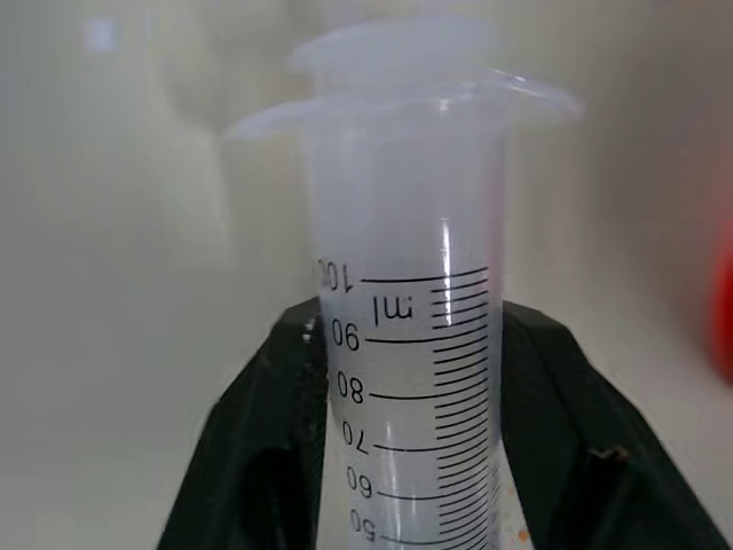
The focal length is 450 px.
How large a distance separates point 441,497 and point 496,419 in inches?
0.73

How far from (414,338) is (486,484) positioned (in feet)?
0.13

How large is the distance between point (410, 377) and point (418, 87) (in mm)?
48

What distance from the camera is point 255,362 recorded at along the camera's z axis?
0.07 meters

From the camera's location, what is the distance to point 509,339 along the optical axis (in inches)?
3.23

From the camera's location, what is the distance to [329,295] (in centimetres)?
8.3

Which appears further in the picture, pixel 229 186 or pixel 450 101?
pixel 229 186

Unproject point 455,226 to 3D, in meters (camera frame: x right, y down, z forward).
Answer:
(0.014, -0.008, 0.074)

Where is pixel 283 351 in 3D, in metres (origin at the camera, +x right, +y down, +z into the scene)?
(-0.014, 0.012, 0.076)

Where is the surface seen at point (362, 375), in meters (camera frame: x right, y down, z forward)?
(-0.001, 0.018, 0.083)

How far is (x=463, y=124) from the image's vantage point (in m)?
0.07

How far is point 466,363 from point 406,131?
41mm

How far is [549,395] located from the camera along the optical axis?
67 mm

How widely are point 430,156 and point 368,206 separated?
0.01m

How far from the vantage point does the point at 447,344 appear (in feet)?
0.25

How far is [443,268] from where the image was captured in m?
0.07

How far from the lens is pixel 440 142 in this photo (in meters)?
0.07

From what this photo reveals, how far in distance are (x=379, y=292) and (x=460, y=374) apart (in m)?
0.02

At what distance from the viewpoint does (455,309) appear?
7.6 cm
